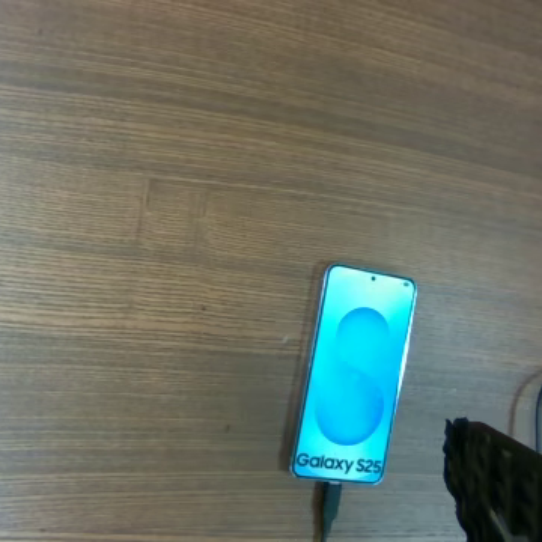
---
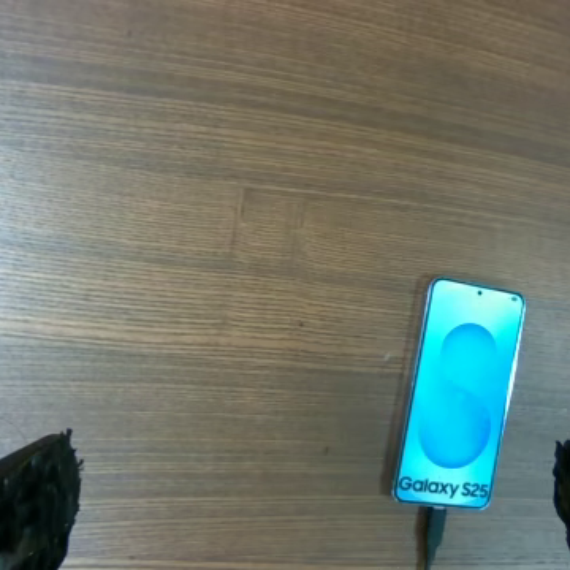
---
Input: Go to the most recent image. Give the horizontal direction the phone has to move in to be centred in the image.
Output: left
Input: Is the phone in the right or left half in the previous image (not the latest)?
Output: right
